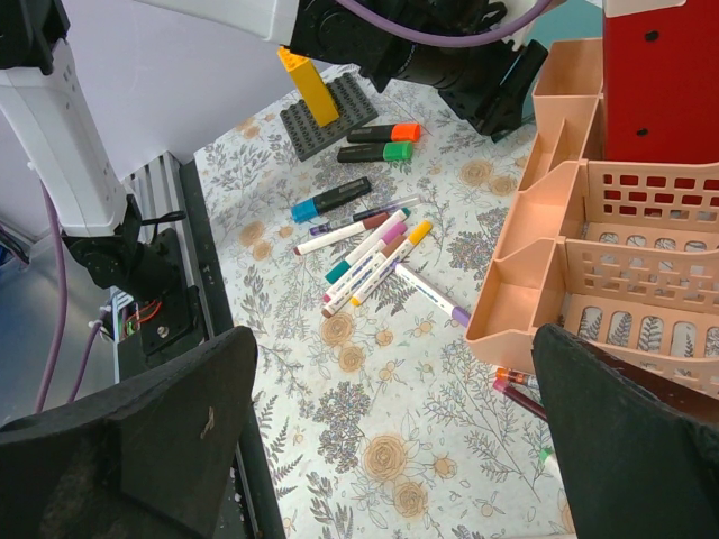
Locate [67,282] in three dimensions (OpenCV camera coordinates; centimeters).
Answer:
(-44.4, 2.0, 77.3)

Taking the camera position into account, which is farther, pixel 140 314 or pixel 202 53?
pixel 202 53

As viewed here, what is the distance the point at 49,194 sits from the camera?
0.514 metres

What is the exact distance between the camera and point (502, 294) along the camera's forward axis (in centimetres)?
44.8

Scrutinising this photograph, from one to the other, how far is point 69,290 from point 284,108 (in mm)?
432

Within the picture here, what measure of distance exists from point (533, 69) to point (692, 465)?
466 millimetres

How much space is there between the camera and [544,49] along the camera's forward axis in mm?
448

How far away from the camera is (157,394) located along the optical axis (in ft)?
0.305

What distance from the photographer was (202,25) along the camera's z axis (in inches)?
29.57

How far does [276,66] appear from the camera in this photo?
834mm

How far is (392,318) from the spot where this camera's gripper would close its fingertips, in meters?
0.351

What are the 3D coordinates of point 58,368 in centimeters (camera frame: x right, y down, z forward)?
(-39.9, 13.2, 67.2)

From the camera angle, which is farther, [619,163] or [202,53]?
[202,53]

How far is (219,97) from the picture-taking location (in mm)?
838

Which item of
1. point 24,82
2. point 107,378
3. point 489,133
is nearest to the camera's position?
point 24,82

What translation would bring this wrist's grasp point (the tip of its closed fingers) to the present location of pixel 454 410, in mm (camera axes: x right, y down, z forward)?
(73, 103, 270)

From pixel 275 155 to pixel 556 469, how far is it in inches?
22.29

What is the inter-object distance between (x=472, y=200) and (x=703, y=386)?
0.300m

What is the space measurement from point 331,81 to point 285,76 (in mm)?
113

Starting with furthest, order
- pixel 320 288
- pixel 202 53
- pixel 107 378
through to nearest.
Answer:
pixel 202 53 → pixel 107 378 → pixel 320 288

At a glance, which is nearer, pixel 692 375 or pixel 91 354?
pixel 692 375

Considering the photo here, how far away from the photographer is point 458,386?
1.408 feet

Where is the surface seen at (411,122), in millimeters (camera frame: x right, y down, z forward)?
(68, -188, 621)

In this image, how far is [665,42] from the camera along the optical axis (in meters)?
0.285

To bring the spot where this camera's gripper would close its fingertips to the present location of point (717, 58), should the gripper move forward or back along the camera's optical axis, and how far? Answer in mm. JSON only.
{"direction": "forward", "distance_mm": 133}

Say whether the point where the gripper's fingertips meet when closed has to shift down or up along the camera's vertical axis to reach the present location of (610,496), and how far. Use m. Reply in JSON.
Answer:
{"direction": "down", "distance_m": 0.025}

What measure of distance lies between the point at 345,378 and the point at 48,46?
37.3cm
